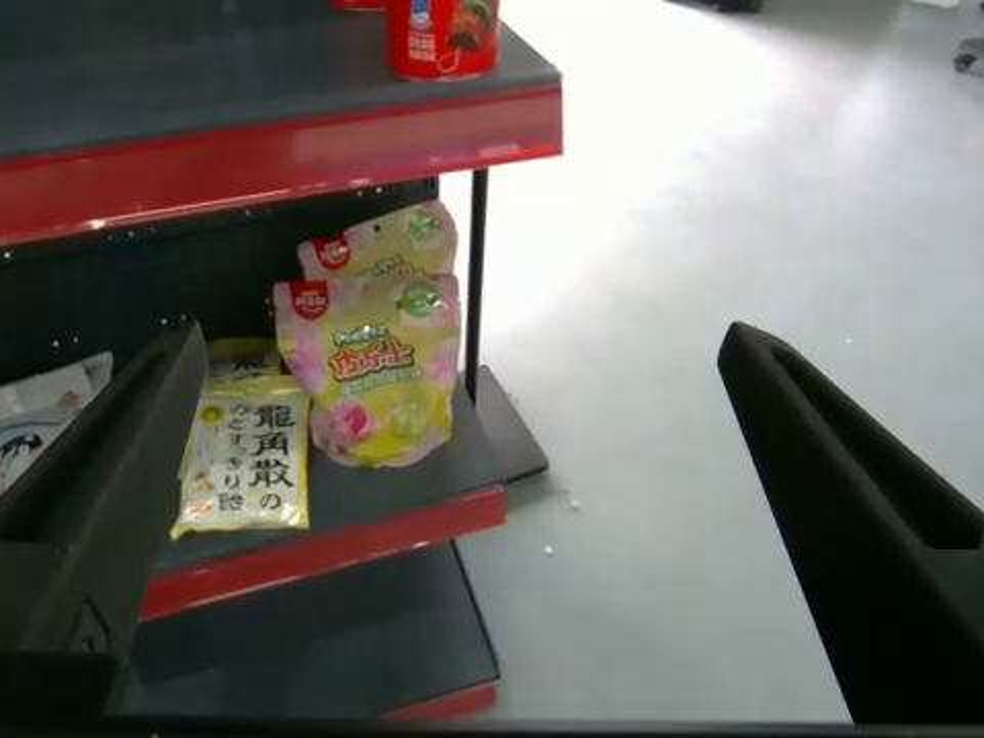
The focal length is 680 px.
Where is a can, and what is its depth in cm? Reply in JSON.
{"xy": [443, 31], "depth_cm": 36.4}
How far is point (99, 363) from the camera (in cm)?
78.1
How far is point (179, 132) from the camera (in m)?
0.347
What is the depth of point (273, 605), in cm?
103.2
